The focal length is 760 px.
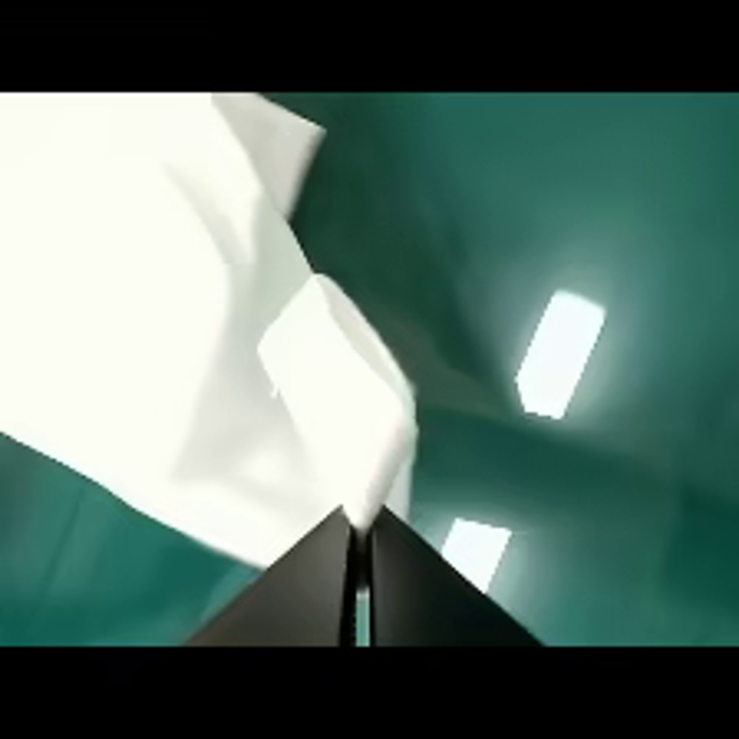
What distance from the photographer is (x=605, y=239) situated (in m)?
0.312

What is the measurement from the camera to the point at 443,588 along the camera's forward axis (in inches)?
4.90

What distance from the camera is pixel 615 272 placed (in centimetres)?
30.9

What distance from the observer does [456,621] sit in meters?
0.113

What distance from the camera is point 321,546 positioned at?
0.463 ft

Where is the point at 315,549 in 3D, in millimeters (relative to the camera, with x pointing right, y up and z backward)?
(-1, -26, -140)

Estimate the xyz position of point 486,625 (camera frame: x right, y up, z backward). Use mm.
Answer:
(25, -32, -113)

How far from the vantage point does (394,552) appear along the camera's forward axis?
14.5cm

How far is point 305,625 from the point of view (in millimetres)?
110

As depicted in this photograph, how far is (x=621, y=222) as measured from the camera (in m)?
0.309

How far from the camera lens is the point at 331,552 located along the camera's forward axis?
13.8 centimetres
